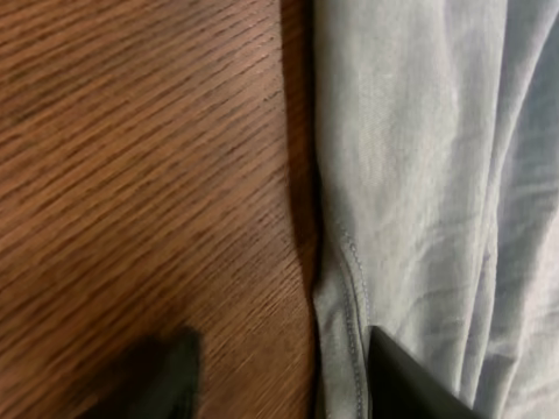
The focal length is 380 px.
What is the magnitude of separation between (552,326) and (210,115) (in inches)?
9.85

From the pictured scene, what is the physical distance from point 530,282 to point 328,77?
145 millimetres

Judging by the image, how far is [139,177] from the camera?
0.298 feet

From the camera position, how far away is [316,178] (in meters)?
0.120

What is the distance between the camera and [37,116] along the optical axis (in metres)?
0.079

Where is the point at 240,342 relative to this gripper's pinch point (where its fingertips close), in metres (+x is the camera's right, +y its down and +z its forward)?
(-0.012, 0.005, 0.016)

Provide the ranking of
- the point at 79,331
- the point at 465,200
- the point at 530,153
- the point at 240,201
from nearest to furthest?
1. the point at 79,331
2. the point at 240,201
3. the point at 465,200
4. the point at 530,153

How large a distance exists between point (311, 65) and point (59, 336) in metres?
0.098

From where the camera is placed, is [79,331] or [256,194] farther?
[256,194]

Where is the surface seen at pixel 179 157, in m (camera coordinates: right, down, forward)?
(-0.025, -0.013, 0.096)

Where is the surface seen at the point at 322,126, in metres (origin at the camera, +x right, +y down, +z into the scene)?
(0.012, -0.024, 0.109)

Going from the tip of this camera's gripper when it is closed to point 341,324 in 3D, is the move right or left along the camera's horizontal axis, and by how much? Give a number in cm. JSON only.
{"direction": "right", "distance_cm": 2.0}

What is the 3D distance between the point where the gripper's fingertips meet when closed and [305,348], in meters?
0.034

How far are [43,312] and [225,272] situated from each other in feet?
0.143

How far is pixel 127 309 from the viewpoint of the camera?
0.092m

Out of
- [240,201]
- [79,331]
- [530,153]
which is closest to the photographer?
[79,331]

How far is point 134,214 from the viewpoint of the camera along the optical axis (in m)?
0.091

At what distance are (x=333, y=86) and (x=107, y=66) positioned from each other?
0.058 meters

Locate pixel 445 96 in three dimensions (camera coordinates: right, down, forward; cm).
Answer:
(5.8, -3.9, 13.0)

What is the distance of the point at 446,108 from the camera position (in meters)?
0.131

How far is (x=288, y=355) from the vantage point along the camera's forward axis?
12.2 centimetres

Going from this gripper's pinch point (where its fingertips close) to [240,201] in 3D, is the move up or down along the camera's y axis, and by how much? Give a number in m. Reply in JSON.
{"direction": "up", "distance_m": 0.036}

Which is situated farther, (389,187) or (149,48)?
(389,187)

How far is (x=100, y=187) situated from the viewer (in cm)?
8.6

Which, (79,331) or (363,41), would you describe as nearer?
(79,331)

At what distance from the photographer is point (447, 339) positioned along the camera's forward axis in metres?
0.146
